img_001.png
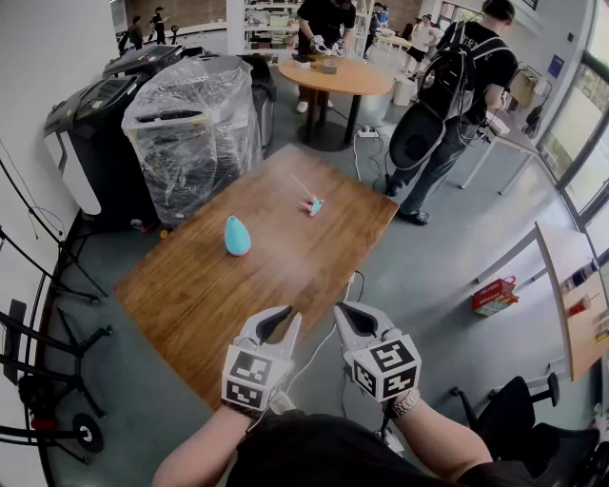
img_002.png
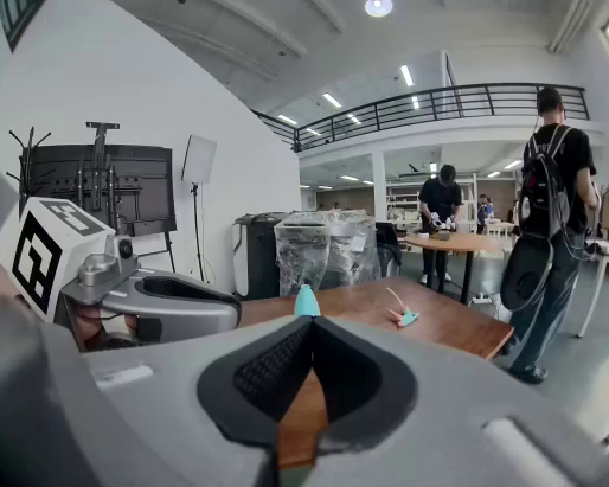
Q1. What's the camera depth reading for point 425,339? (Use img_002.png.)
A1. Looks like 0.41 meters.

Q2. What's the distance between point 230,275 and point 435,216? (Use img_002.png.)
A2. About 2.45 meters apart.

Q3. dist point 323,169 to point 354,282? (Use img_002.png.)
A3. Roughly 4.41 meters in a straight line.

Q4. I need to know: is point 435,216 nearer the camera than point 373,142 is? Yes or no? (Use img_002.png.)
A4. Yes.

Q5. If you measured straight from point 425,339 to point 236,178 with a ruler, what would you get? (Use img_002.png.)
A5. They're about 2.04 meters apart.

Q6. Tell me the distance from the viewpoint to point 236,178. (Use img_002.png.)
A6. Close to 1.83 meters.

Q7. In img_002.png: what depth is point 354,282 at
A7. 0.96 meters, roughly.

